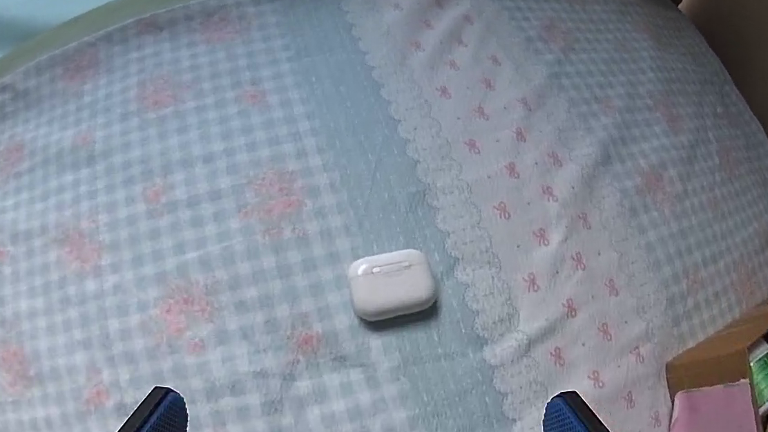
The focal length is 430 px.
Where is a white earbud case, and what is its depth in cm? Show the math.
Location: (391, 283)
Edge pixels: (350, 293), (433, 277)
Size in pixels = sqrt((433 - 350)^2 + (293 - 277)^2) = 85 px
True size ≈ 5.8 cm
Depth = focal length * true size / size in pixels = 430 * 5.8 / 85 = 29.3 cm
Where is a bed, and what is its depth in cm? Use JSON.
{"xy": [228, 180], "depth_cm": 31.7}
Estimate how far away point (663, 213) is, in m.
0.343
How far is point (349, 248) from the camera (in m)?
0.311
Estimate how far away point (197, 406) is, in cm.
26.8
